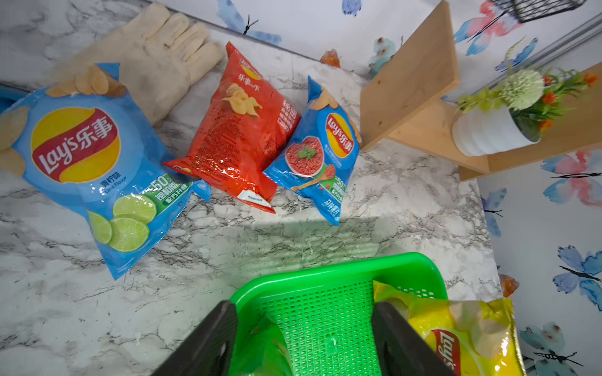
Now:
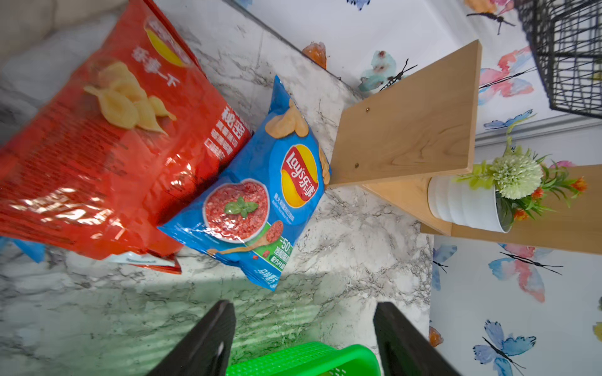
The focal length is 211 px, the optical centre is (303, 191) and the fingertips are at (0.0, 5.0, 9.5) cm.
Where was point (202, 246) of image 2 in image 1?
[288, 184]
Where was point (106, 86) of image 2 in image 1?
[231, 95]
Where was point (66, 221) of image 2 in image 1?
[223, 166]
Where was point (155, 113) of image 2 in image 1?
[253, 105]
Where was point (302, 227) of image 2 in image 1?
[349, 175]
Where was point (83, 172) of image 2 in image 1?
[229, 139]
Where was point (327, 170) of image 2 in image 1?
[358, 133]
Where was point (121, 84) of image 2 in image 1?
[237, 93]
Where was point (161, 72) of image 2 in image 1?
[251, 84]
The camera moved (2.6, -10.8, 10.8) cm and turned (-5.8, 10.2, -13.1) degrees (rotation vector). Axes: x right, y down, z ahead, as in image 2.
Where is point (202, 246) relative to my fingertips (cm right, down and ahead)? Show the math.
Match in image 1: (288, 184)
Lens distortion: small
With the camera's turn undone = (288, 184) rotated by (5.8, -10.2, 13.1) degrees = (254, 154)
Parallax in y = 154 - 246 = -92 px
Pixels from centre = 154 - 191 = -37 px
Depth = (focal length * move down - pixels from centre * move ahead) / parallax = (211 * (-10.8) - (-37) * 10.8) / (-92) = (-2278.8 - (-399.6)) / (-92) = -1879.2 / (-92) = 20.4 cm
Right of the camera ~ -9.8 cm
Down from the camera ~ 5.0 cm
Offset = (right, down, depth) - fingertips = (-9.8, 5.0, 20.4) - (0.0, 5.0, 9.5) = (-9.8, 0.0, 10.9) cm
Is that point where the fingertips would close? no
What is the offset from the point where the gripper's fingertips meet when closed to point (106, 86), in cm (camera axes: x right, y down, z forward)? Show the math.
Match in image 1: (231, 95)
Lens distortion: small
With the camera's turn undone = (231, 95) rotated by (5.8, -10.2, 13.1) degrees = (211, 39)
Parallax in x = 211 - 106 = 105 px
Pixels from centre = 211 - 303 = -92 px
Depth = (focal length * move right - pixels from centre * move ahead) / parallax = (211 * 2.6 - (-92) * 10.8) / 105 = (548.6 - (-993.6)) / 105 = 1542.2 / 105 = 14.7 cm
Right of the camera ~ -13.8 cm
Down from the camera ~ -6.9 cm
Offset = (right, down, depth) - fingertips = (-13.8, -6.9, 14.7) - (0.0, 5.0, 9.5) = (-13.8, -11.9, 5.2) cm
Is that point where the fingertips would close? no
